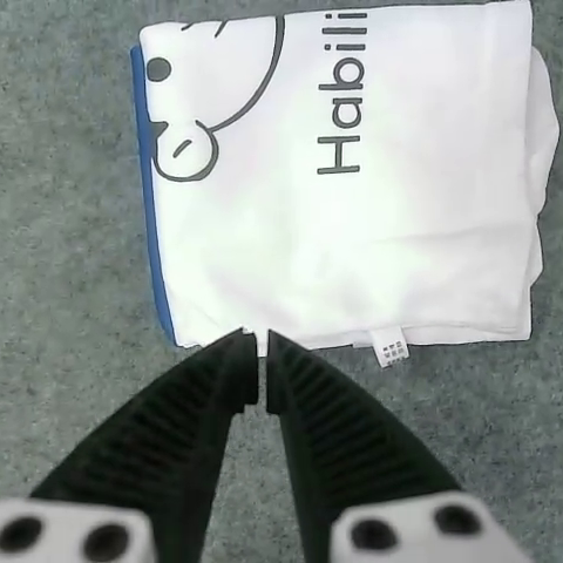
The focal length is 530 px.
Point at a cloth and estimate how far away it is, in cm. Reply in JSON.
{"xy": [347, 163], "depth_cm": 23.0}
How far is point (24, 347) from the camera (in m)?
0.261
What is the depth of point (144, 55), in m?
0.223
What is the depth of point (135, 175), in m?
0.259
